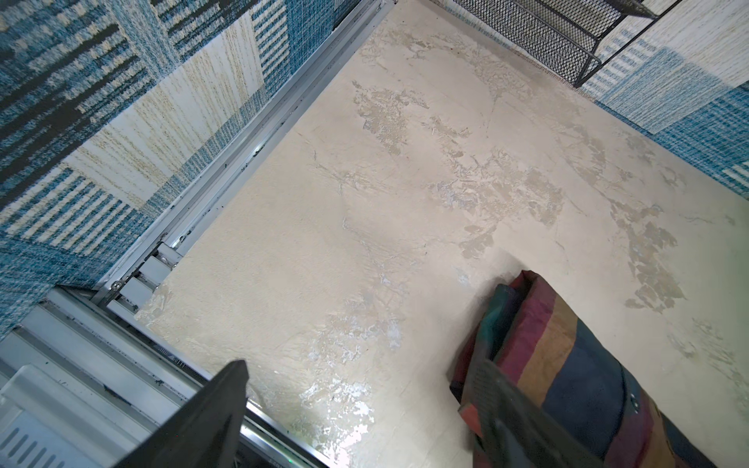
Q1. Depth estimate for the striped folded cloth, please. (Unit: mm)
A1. Approx. 299 millimeters

